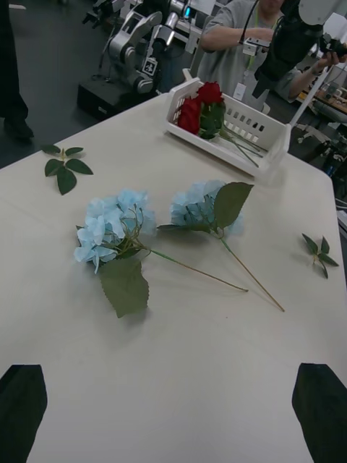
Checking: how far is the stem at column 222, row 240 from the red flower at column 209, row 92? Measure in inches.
That's roughly 21.0 in.

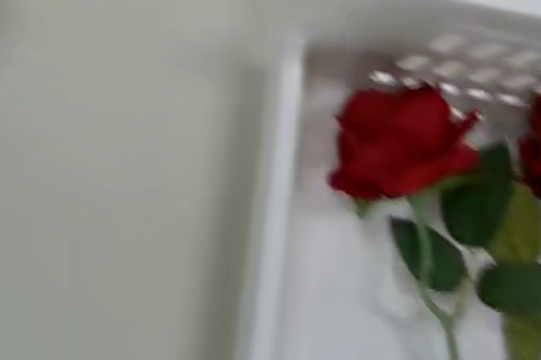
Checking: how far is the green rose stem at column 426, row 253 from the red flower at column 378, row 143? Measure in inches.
That's roughly 3.2 in.

